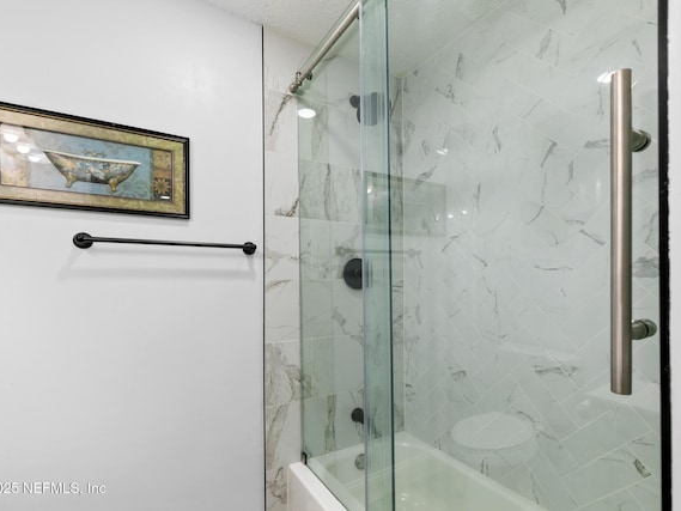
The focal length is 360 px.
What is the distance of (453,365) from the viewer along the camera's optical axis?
1.20 metres

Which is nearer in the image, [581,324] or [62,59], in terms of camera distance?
[581,324]

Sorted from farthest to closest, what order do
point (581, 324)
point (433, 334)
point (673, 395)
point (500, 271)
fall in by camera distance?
point (433, 334) → point (500, 271) → point (581, 324) → point (673, 395)

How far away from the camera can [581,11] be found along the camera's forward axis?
32.5 inches

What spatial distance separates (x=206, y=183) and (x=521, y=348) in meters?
1.18

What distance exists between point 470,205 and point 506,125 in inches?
9.6

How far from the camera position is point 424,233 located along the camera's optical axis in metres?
1.12

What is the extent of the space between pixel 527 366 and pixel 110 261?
1302mm

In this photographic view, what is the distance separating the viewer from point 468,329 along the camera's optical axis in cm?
116

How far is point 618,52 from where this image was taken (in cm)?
72

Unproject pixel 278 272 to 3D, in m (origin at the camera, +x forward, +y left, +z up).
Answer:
(1.44, 0.25, -0.07)

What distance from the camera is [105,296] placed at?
1146 millimetres

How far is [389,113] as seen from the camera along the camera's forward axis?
3.12ft

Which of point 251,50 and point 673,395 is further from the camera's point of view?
point 251,50

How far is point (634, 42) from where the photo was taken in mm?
658

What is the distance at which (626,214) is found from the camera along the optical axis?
1.70 ft

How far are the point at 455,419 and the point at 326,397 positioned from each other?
0.47 meters

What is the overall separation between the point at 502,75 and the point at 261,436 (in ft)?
4.84

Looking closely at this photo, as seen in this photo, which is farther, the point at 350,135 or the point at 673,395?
the point at 350,135

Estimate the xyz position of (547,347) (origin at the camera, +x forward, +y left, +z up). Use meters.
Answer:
(0.95, -0.57, -0.25)

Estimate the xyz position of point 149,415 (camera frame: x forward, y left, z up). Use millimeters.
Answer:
(1192, 619, -521)

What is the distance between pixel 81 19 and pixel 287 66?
2.23 ft

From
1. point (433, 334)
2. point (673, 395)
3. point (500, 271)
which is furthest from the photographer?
point (433, 334)
